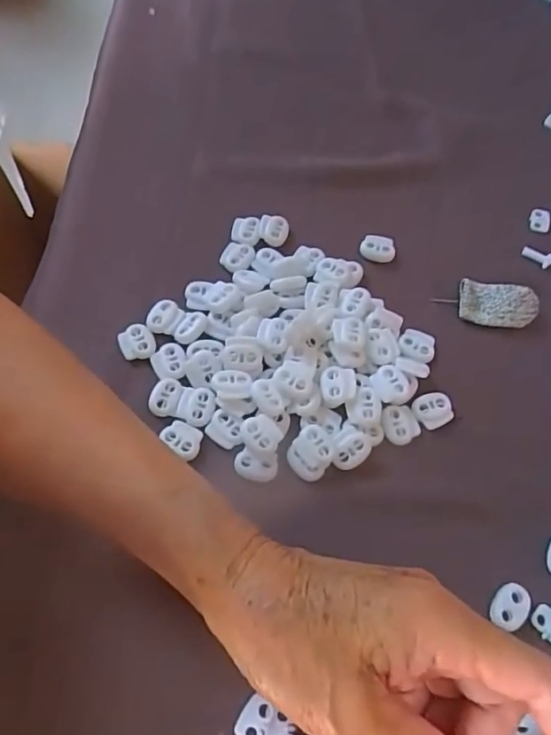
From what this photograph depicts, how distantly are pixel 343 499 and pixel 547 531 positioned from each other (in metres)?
0.103

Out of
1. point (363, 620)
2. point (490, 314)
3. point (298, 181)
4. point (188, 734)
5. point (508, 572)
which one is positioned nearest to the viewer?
point (363, 620)

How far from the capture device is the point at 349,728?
0.180 metres

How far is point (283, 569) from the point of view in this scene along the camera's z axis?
0.203 metres

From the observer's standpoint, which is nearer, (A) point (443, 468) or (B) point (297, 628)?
(B) point (297, 628)

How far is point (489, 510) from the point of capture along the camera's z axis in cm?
27.8

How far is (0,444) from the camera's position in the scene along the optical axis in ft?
0.787

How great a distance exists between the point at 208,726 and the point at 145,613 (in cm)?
5.5

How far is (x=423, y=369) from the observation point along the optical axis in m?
0.310

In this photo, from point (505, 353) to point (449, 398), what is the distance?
52 mm

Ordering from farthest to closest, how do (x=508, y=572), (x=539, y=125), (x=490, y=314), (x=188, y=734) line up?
(x=539, y=125)
(x=490, y=314)
(x=508, y=572)
(x=188, y=734)

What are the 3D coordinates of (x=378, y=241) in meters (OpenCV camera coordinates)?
(0.067, -0.081, 0.349)

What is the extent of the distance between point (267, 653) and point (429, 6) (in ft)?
1.768

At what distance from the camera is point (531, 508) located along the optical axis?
0.279 metres

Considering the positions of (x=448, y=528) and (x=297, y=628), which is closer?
(x=297, y=628)

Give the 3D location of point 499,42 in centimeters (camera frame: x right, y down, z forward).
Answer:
(19.4, -28.1, 46.9)

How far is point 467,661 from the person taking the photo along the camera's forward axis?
0.183 m

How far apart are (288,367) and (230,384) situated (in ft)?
0.107

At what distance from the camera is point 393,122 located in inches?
17.06

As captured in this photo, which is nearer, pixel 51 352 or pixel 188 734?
pixel 188 734

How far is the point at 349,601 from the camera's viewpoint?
0.626 ft

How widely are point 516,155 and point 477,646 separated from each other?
36.3 cm

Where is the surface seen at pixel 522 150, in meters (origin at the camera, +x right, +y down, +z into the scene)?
(0.190, -0.166, 0.415)
